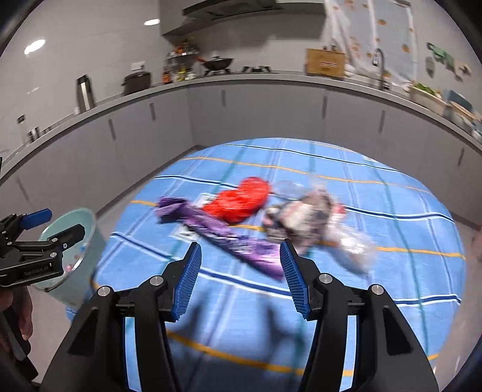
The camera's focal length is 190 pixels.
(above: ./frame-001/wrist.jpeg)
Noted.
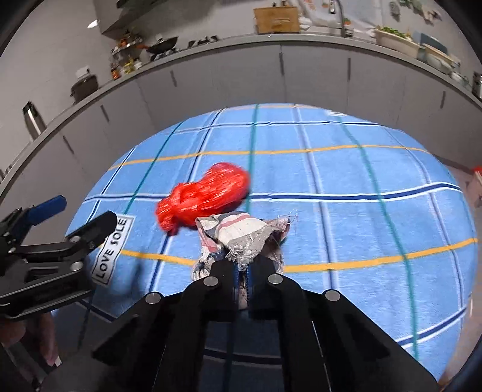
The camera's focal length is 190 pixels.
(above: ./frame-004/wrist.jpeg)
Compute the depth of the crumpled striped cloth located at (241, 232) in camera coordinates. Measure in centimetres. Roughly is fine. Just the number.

12

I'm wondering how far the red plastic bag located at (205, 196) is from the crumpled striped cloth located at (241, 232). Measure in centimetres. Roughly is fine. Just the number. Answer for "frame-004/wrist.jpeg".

7

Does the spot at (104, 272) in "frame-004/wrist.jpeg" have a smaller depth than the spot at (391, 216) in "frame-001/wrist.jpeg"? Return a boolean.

true

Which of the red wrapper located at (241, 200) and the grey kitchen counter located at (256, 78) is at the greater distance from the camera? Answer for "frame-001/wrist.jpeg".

grey kitchen counter

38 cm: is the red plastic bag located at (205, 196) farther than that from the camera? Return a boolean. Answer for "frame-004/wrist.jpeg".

false

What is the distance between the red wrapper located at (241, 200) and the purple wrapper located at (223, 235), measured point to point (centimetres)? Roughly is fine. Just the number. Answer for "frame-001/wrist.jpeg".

6

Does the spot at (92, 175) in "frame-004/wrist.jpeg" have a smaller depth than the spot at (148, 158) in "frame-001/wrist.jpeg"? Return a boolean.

true

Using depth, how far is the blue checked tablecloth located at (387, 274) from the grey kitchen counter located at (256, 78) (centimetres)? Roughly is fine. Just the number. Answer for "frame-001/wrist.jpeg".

144

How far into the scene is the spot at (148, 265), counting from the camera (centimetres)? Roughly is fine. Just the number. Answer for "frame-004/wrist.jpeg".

16

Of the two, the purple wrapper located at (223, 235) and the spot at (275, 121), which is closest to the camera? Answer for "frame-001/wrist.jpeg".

purple wrapper located at (223, 235)

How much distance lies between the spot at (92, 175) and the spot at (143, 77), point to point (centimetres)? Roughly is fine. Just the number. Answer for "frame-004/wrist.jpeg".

94

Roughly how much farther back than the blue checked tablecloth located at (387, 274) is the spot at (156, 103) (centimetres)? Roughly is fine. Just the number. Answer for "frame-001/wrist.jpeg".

115

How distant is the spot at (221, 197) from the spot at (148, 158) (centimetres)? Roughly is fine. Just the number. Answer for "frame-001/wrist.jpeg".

146

